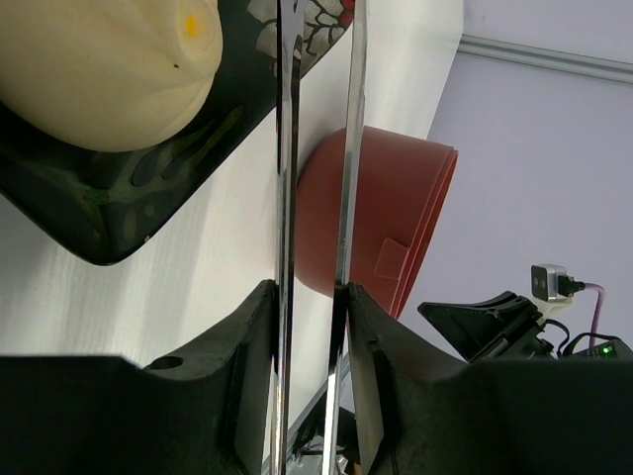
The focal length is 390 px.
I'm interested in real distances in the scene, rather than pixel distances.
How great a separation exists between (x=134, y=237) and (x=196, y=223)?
71 mm

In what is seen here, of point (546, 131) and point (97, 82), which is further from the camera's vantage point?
point (546, 131)

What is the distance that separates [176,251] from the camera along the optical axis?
18.2 centimetres

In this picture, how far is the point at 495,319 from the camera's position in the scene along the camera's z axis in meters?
0.447

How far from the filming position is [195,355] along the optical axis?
0.075 meters

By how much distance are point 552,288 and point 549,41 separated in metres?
0.536

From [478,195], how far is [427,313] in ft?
1.631

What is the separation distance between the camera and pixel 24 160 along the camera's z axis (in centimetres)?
8.7

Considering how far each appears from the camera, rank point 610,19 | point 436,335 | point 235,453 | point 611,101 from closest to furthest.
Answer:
point 235,453, point 610,19, point 611,101, point 436,335

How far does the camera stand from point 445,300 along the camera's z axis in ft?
2.996

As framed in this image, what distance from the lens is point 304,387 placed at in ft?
1.779

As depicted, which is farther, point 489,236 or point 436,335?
point 436,335

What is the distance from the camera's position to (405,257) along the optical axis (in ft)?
0.769

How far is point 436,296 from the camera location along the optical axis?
921 mm

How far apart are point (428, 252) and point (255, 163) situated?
0.758m

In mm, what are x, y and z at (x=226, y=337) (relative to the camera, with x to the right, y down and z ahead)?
(-21, 22, 88)

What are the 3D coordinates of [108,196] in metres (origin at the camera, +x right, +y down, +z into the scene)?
(-0.062, -0.013, 0.112)

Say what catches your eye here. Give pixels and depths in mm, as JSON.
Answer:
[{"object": "tray", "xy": [99, 208], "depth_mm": 109}]
